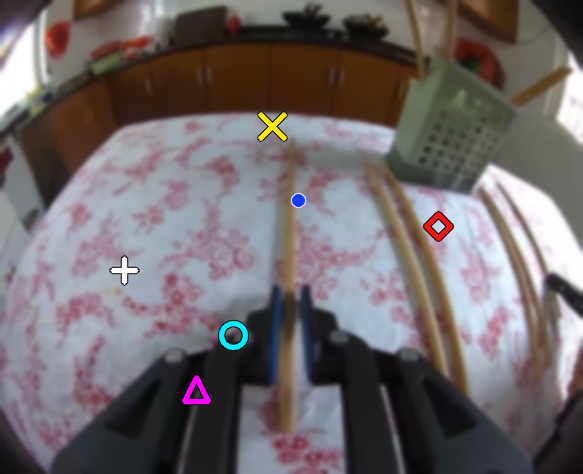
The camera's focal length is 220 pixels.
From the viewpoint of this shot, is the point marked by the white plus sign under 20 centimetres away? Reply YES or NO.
YES

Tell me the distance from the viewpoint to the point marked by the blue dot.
About 17.9 centimetres from the camera.

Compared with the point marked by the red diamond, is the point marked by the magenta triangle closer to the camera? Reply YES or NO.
YES

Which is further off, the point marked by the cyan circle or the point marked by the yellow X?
The point marked by the yellow X is farther.

